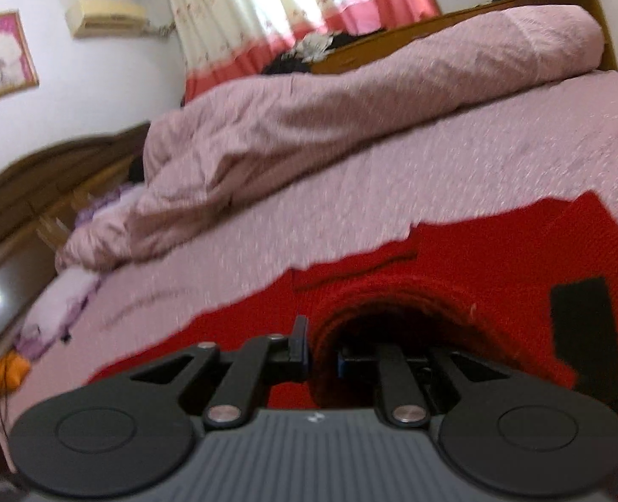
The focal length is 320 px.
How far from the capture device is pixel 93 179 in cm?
141.2

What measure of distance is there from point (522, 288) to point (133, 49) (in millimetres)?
2944

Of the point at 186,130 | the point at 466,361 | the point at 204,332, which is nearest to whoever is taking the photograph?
the point at 466,361

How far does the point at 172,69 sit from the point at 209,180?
2.56m

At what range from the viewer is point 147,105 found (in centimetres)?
203.0

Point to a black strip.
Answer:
(585, 324)

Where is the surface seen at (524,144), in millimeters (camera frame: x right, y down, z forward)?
(292, -144, 340)

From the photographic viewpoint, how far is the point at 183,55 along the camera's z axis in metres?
2.26

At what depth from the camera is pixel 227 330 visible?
300 millimetres

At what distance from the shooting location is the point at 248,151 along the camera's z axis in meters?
0.61

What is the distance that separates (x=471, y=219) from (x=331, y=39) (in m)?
2.43

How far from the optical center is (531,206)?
0.22 m

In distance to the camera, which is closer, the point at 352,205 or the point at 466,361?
the point at 466,361

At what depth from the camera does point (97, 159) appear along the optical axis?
148.2 centimetres

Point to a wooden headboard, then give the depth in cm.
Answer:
[58, 163], 122.6 cm

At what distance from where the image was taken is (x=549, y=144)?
0.31 meters

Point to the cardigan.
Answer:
[397, 299]

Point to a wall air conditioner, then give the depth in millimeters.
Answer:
(103, 15), 1430 millimeters

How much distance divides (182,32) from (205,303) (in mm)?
2837

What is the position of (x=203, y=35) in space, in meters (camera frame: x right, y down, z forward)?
(-0.925, -1.861, 2.171)

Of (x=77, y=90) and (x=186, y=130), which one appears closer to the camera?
(x=186, y=130)
